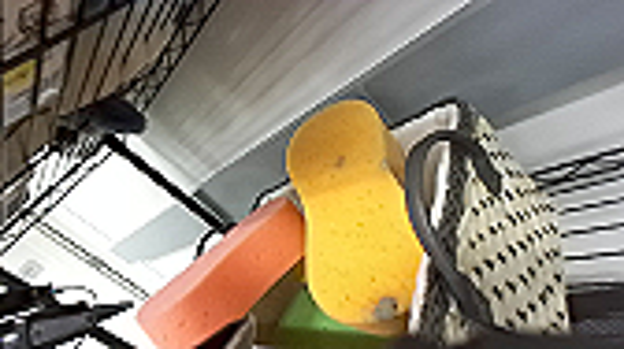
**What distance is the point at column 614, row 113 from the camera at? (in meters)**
Approximately 0.343 meters

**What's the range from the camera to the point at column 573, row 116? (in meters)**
Approximately 0.364 meters

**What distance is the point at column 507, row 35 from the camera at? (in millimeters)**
Approximately 329 millimeters

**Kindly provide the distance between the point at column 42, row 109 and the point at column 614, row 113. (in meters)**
Approximately 0.603 meters

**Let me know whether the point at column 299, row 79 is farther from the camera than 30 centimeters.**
Yes

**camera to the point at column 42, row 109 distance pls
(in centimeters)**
Approximately 33.5 centimeters

